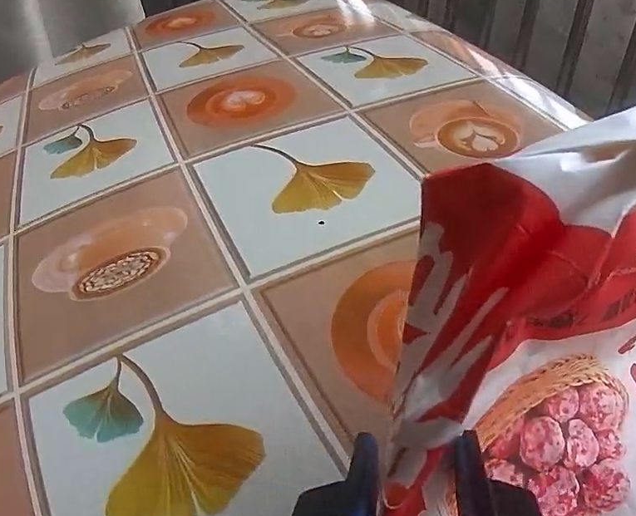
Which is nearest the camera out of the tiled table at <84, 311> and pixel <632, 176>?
pixel <632, 176>

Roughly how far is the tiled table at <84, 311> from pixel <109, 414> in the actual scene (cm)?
5.0 centimeters

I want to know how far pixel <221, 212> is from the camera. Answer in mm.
223 millimeters

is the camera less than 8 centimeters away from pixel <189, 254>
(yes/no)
no

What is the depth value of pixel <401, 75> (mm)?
316 millimeters

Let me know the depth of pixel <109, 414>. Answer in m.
0.154 meters

